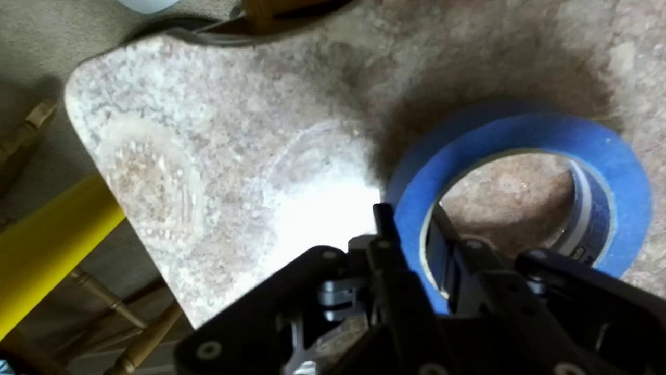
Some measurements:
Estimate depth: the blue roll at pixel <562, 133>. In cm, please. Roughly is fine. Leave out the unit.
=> 14
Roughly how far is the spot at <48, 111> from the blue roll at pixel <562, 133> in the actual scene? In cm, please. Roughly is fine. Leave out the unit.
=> 92
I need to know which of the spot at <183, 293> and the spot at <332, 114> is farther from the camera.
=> spot at <183, 293>
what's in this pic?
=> A black robotic gripper is at a roll of blue tape on a mottled stone-look surface, with a yellow object and wooden furniture parts off to the left.
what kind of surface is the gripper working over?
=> A mottled beige-brown tabletop or counter with a stone-like pattern.
